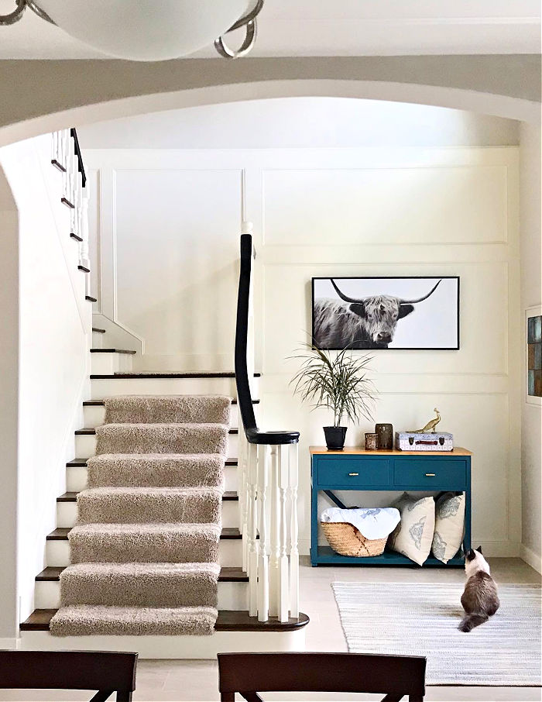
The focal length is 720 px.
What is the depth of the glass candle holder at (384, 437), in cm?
512.5
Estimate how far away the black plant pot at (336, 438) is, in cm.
503.1
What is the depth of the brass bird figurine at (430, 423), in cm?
507.4
